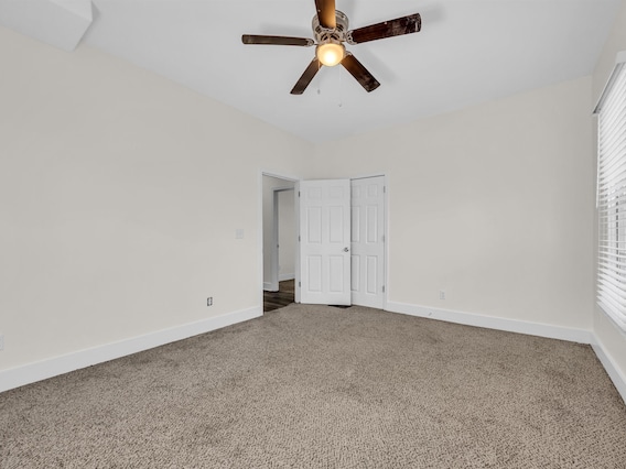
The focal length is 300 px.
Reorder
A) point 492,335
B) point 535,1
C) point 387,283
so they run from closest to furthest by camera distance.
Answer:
1. point 535,1
2. point 492,335
3. point 387,283

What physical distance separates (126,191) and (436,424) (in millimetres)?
3177

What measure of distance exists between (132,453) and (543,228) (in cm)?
403

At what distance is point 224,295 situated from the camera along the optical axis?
3.78 meters

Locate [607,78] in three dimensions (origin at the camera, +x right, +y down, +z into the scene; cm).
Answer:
(225, -119, 221)

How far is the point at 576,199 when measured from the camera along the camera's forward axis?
304 centimetres

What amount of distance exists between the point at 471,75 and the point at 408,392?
9.99 feet

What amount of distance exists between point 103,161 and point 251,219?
1785 mm

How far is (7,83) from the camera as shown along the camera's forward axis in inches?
90.5

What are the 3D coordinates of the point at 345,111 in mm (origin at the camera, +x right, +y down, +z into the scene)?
(434, -1618, 3932)

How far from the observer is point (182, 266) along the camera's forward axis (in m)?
3.36

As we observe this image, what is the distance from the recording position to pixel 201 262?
354cm

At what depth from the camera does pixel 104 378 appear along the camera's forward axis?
2.43 m

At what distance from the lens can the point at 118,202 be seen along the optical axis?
9.42 feet

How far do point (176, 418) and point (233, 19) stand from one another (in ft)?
9.29

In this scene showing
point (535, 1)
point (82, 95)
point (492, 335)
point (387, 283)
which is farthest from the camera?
point (387, 283)

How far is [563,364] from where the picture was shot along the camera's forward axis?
2.52 meters

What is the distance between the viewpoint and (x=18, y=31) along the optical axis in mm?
2329

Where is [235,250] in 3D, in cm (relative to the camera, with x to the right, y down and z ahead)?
(-100, 21, 393)

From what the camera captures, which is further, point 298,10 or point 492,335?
point 492,335

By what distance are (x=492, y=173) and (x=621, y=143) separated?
156 centimetres

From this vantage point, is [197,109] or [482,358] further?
[197,109]
